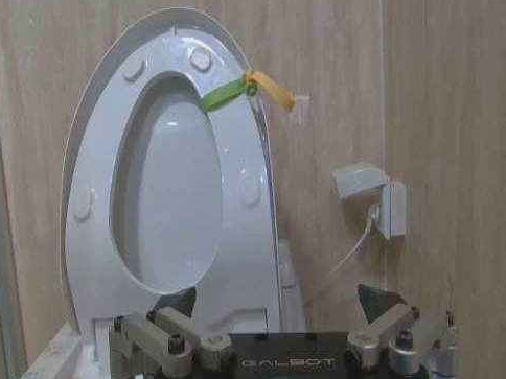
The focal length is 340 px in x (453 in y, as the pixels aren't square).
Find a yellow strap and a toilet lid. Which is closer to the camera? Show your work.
Yellow strap: at (270, 86), depth ≈ 57.3 cm
Toilet lid: at (168, 208), depth ≈ 64.8 cm
Compare the depths: 57.3 < 64.8
Closer: yellow strap
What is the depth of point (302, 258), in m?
0.939
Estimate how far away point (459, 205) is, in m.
0.548
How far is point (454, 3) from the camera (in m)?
0.542
